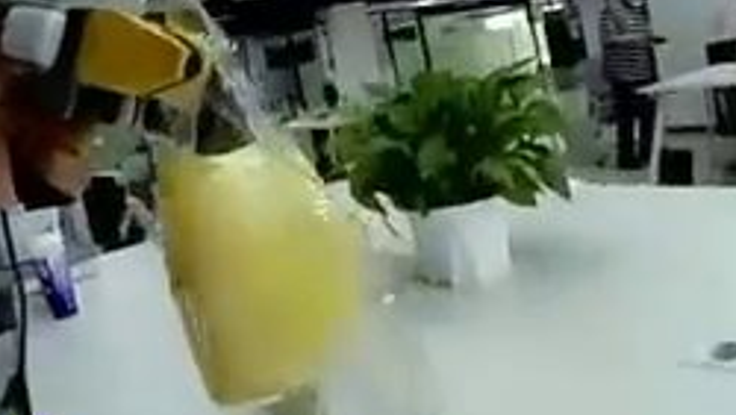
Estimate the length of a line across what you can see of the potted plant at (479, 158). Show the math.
Physical span: about 27.6 cm
Edges: (403, 210), (557, 107)
Span in pixels = sqrt((557 - 403)^2 + (210 - 107)^2) = 185 px
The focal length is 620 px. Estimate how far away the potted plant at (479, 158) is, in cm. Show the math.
Distance from the camera = focal length * physical span / span in pixels = 620 * 27.6 / 185 = 92.5 cm
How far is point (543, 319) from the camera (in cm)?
77.4
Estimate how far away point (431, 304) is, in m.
0.898
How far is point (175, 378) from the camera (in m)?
0.762
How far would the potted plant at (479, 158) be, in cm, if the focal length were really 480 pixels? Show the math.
Distance from the camera = focal length * physical span / span in pixels = 480 * 27.6 / 185 = 71.6 cm
